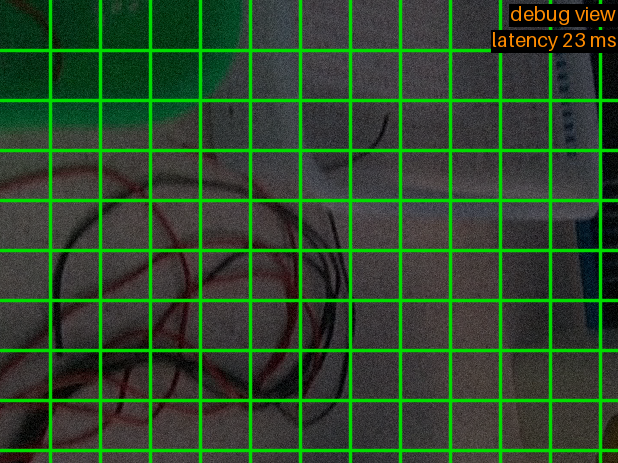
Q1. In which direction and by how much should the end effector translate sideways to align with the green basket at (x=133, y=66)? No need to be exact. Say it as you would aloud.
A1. Left sixty millimetres

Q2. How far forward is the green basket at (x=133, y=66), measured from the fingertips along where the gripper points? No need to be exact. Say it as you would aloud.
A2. Two hundred thirty-two millimetres

